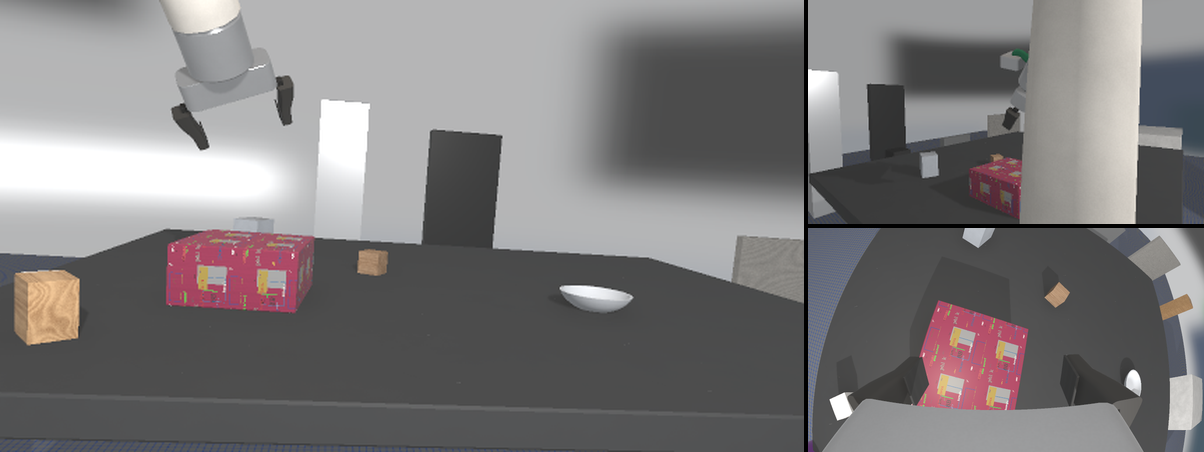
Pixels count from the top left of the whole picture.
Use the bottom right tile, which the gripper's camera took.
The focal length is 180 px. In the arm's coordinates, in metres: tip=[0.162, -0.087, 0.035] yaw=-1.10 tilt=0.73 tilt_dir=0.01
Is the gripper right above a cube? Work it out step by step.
Cube: at (1057, 295)
Spot straight below the gripper: (964, 379)
Offset right in the picture ≈ 0.177 m
Offset up in the picture ≈ 0.162 m
Picture right, in the arm's axes = (cos(yaw), sin(yaw)) = (cos(-1.10), sin(-1.10)) = (0.454, -0.891)
Picture up, in the arm's axes = (-sin(yaw), cos(yaw)) = (0.891, 0.454)
Move = offset right * picture right + offset up * picture up = 0.177 * (0.454, -0.891) + 0.162 * (0.891, 0.454) = (0.225, -0.084) m
New position = tip + move = (0.162, -0.087) + (0.225, -0.084) = (0.387, -0.171) m
Distance to move = sqrt(0.225^2 + (-0.084)^2) = 0.240 m
Lined up (within 0.02 m)? 0.240 >= 0.02, so no
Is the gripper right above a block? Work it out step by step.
Block: at (841, 405)
Spot straight below the gripper: (964, 379)
Offset right in the picture ≈ -0.176 m
Offset up in the picture ≈ -0.050 m
Picture right, in the arm's axes = (cos(yaw), sin(yaw)) = (cos(-1.10), sin(-1.10)) = (0.454, -0.891)
Picture up, in the arm's axes = (-sin(yaw), cos(yaw)) = (0.891, 0.454)
Move = offset right * picture right + offset up * picture up = -0.176 * (0.454, -0.891) + (-0.050) * (0.891, 0.454) = (-0.124, 0.134) m
New position = tip + move = (0.162, -0.087) + (-0.124, 0.134) = (0.038, 0.047) m
Distance to move = sqrt((-0.124)^2 + 0.134^2) = 0.183 m
Lined up (within 0.02 m)? 0.183 >= 0.02, so no
